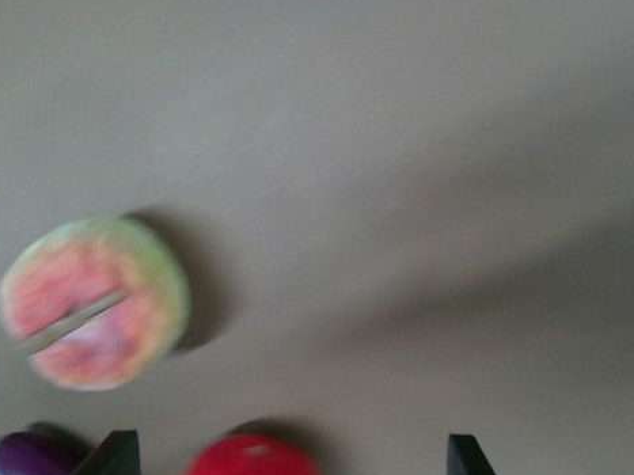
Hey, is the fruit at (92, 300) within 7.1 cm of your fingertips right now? no
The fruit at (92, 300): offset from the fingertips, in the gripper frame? left by 8.9 cm, up by 3.4 cm, forward by 5.9 cm
